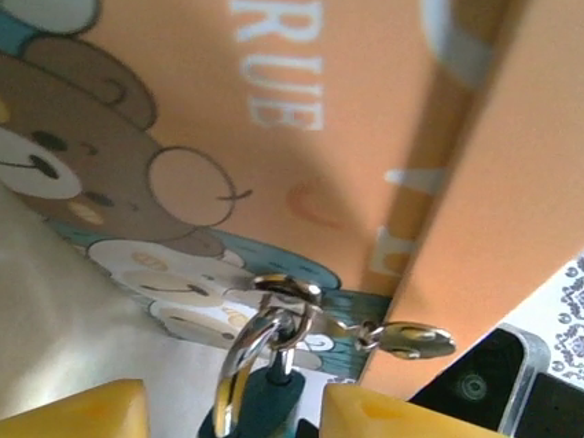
estimated depth of the point at (432, 363)	4.0 inches
farther one between the point at (491, 324) and the point at (151, 419)	the point at (151, 419)
real distance the point at (151, 419) to the point at (491, 324)	4.6 inches
